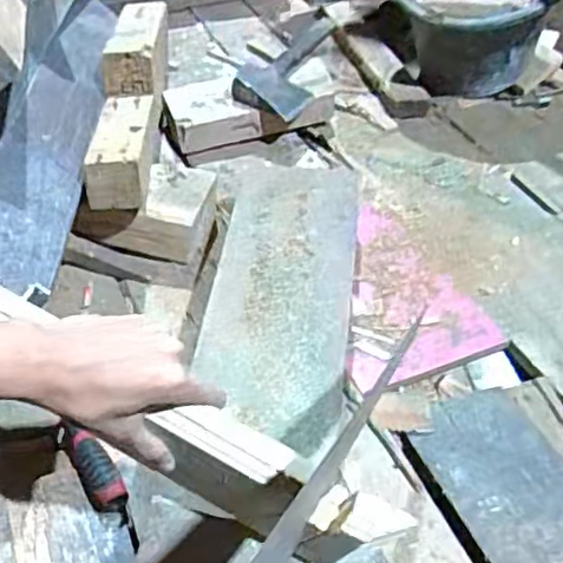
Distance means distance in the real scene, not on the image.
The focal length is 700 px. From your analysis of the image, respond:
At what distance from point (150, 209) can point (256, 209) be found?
0.130 meters

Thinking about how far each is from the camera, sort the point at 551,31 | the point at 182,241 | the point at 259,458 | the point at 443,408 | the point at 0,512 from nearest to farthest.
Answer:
the point at 259,458, the point at 0,512, the point at 443,408, the point at 182,241, the point at 551,31

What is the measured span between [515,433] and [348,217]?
294mm

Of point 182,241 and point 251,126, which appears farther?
point 251,126

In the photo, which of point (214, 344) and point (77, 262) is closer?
point (214, 344)

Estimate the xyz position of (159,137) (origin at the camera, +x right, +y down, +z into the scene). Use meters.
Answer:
(-0.184, -0.213, 1.066)

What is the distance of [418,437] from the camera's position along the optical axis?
723 mm

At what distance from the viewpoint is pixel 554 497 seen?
26.51 inches

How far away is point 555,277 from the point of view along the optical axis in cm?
87.5

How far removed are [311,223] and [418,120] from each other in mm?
380

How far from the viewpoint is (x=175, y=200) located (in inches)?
33.73

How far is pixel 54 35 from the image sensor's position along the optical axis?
3.115 ft

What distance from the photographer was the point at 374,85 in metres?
1.148

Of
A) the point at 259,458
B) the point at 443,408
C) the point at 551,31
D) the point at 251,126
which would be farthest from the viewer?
the point at 551,31

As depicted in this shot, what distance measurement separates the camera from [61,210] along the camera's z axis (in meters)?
0.747

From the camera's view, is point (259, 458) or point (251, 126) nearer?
point (259, 458)

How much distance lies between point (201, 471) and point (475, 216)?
602 mm

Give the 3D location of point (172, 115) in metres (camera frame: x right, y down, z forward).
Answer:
(-0.163, -0.243, 1.059)

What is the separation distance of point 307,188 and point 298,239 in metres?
0.094

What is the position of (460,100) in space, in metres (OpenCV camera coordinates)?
(0.262, -0.264, 1.127)

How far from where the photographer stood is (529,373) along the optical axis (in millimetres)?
786

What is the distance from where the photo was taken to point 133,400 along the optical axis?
0.423 meters

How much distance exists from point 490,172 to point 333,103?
0.246 meters
